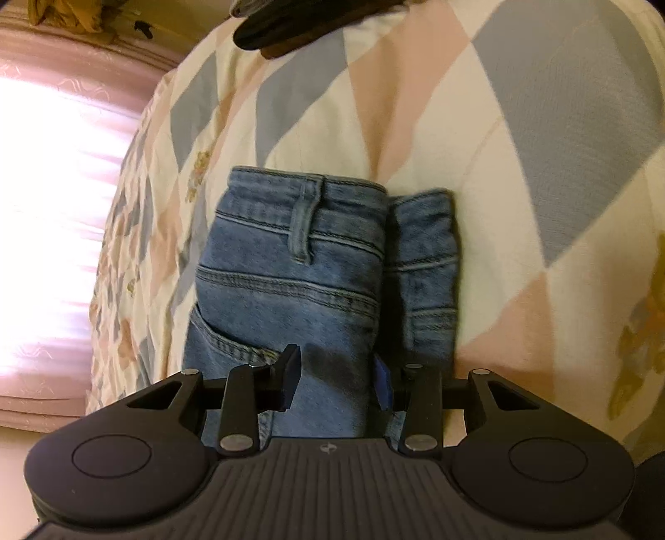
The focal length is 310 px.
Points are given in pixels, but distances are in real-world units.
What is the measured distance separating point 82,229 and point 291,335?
190.7 centimetres

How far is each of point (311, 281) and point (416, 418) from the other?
0.280 feet

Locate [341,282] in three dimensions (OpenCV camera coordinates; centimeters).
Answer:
(0.5, 0.0, 13.9)

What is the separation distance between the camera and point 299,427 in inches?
5.52

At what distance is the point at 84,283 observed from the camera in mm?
1461

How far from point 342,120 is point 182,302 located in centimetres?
28.9

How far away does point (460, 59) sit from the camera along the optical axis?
13.4cm

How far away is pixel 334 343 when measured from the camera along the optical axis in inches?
5.08

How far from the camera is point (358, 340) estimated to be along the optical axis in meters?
0.127

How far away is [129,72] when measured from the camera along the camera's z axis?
119.3 cm

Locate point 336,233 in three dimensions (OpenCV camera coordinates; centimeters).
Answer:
(0.2, -2.3, 14.2)

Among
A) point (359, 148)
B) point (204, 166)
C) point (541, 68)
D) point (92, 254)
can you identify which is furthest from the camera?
point (92, 254)

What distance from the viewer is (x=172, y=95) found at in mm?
458

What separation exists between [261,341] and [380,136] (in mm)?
161

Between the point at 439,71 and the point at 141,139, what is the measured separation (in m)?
1.044

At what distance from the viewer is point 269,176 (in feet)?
0.490

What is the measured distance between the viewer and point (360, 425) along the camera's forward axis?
0.124m

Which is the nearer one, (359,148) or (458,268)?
(458,268)

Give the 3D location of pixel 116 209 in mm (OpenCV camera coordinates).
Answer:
(-795, -276, 928)

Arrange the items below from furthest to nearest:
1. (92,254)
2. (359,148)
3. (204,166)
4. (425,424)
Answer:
(92,254)
(204,166)
(359,148)
(425,424)

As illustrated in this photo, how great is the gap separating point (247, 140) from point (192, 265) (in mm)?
173

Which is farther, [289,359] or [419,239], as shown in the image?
[419,239]

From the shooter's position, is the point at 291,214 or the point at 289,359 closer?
the point at 289,359
